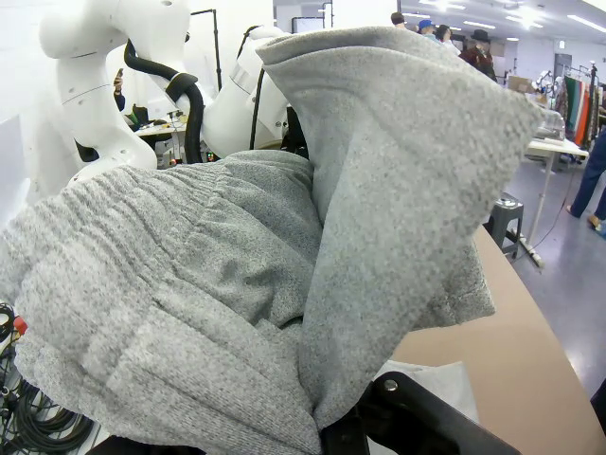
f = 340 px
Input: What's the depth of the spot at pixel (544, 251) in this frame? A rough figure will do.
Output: Roughly 2.11 m.
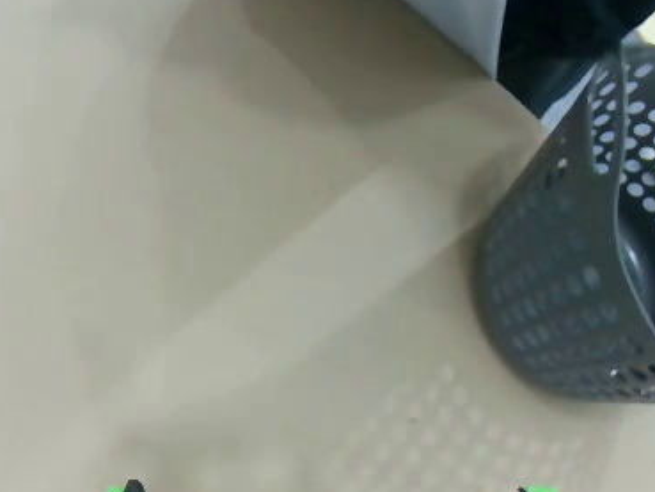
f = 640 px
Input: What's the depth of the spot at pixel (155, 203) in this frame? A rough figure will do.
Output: Roughly 0.47 m.
